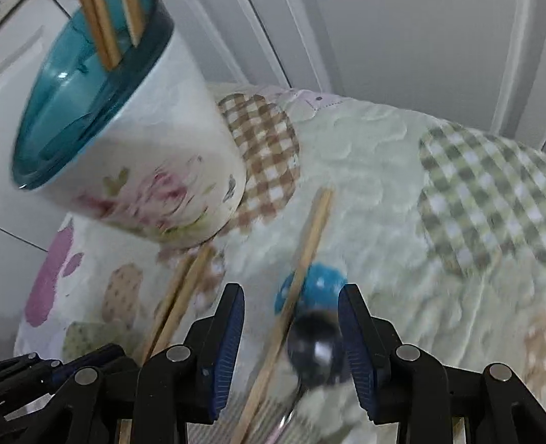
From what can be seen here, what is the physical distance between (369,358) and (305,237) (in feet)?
0.340

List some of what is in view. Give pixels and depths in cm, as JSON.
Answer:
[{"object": "spoon", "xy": [315, 350], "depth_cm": 13.2}]

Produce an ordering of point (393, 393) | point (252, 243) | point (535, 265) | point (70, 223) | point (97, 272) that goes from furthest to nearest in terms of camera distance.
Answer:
point (70, 223) → point (97, 272) → point (252, 243) → point (535, 265) → point (393, 393)

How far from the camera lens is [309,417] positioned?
0.448 ft

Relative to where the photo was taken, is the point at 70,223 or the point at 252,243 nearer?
the point at 252,243

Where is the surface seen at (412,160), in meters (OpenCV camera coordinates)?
(0.081, -0.036, 0.169)

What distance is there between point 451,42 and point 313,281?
1.110 feet

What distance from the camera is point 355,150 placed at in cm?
18.6

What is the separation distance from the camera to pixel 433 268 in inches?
5.65

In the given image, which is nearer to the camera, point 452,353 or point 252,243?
point 452,353

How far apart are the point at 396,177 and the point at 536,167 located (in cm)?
9.1

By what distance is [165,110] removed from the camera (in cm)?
12.1

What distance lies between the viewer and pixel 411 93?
1.328 ft

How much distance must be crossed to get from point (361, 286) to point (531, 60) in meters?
0.357

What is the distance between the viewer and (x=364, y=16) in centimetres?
31.6

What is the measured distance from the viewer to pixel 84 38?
15.0 centimetres

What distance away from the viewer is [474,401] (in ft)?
0.200

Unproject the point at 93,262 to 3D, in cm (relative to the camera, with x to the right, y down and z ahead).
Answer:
(-15.4, 3.6, 23.7)
